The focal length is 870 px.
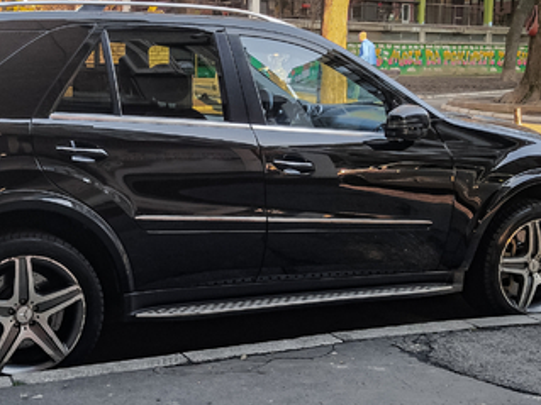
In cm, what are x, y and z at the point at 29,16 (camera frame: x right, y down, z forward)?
(-119, -93, 422)

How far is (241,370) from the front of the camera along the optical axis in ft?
13.9

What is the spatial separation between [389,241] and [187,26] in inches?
63.8

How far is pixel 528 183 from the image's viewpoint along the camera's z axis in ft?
17.1

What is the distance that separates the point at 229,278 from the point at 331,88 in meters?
1.21

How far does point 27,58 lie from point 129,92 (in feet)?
1.72

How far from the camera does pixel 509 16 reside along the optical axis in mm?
54424

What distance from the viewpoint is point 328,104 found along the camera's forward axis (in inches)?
193

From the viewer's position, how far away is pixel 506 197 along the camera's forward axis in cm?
517

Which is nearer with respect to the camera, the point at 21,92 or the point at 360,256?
the point at 21,92

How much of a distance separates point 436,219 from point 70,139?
2135 mm

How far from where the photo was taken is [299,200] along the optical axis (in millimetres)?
4589

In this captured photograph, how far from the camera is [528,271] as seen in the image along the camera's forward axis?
17.8ft

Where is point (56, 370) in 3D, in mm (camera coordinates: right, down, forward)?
(-1024, 806, 4104)

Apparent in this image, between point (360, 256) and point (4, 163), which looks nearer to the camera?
point (4, 163)

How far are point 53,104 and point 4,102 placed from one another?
0.23 m

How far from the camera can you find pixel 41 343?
4131 mm

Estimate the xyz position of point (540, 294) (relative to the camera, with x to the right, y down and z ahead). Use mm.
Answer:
(1659, 566, 5544)

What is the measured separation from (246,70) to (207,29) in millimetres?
297

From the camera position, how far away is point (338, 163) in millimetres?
4704

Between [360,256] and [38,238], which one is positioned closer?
[38,238]
